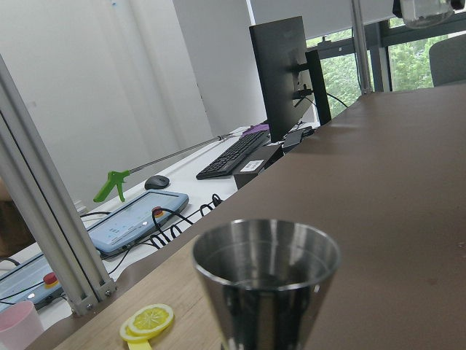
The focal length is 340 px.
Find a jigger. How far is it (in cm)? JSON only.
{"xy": [266, 271], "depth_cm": 12.7}
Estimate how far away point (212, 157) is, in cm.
145.0
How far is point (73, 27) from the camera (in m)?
2.371
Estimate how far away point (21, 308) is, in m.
0.637
